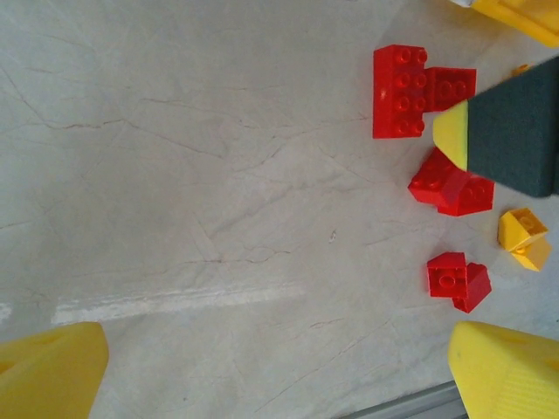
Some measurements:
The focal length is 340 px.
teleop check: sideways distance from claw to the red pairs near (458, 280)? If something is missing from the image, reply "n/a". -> 16cm right to line up with the red pairs near (458, 280).
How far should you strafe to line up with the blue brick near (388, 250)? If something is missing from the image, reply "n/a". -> n/a
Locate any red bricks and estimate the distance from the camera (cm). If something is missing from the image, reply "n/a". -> (400, 92), 24cm
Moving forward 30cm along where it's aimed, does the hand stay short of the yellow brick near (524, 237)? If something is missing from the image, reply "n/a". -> nope
